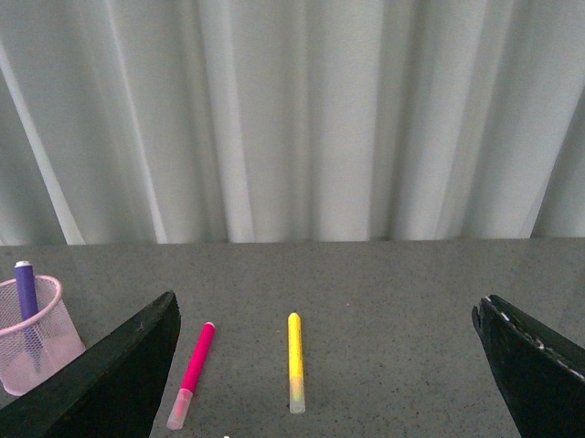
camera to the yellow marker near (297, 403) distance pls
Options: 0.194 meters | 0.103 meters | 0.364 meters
0.364 meters

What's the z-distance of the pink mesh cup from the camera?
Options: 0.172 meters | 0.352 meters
0.352 meters

